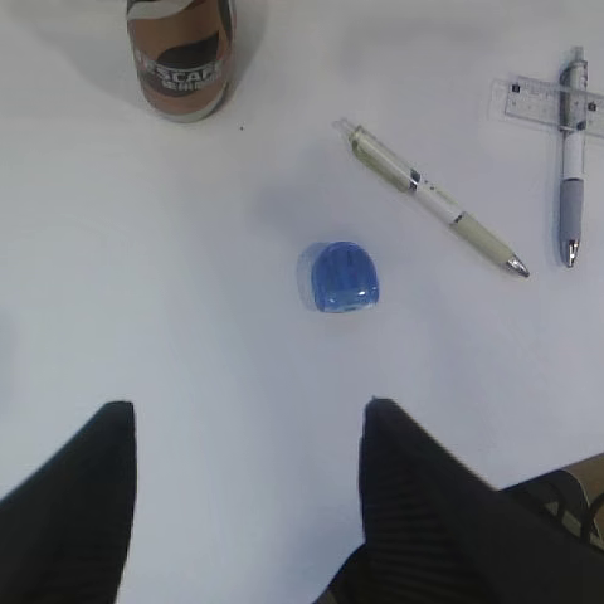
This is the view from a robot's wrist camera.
> Please state the horizontal and vertical adjustment that aligns the gripper's axis with the bottle. Report lengths in centimetres.
3.1 to the left / 7.5 up
> Please state the horizontal and vertical adjustment that aligns the gripper's axis with the white-grey pen located at (576, 74). Report lengths in centimetres.
21.2 to the right / 5.3 up
> Relative to the gripper, how far over to the left or right is the blue pencil sharpener? Report lengths in centimetres.
5.8 to the right
> How far forward along the tool axis does the white-grey pen located at (576, 74) sit relative to the gripper's fingertips? Report lengths in centimetres.
32.0
> How far does the arm still need to advance before the fingertips are even with the blue pencil sharpener? Report lengths in centimetres.
23.5
> Approach-axis distance from fingertips to the bottle, please. Report lengths in centimetres.
22.3
